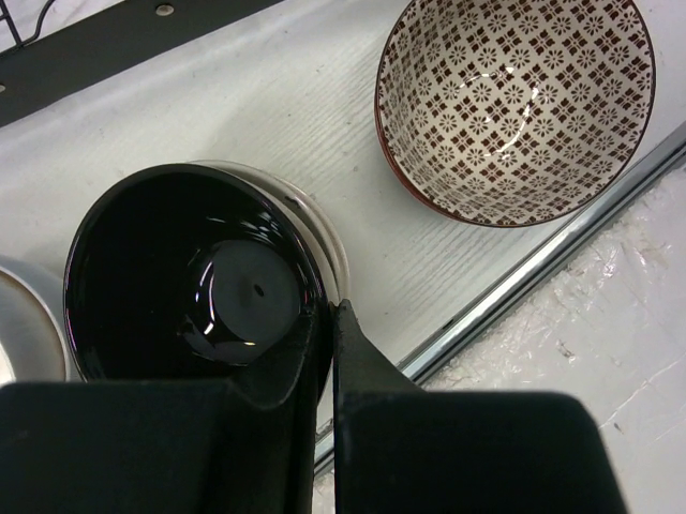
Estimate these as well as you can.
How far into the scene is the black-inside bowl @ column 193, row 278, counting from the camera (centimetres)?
19.7 cm
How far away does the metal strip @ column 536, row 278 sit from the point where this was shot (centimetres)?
25.3 cm
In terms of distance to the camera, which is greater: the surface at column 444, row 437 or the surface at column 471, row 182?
the surface at column 471, row 182
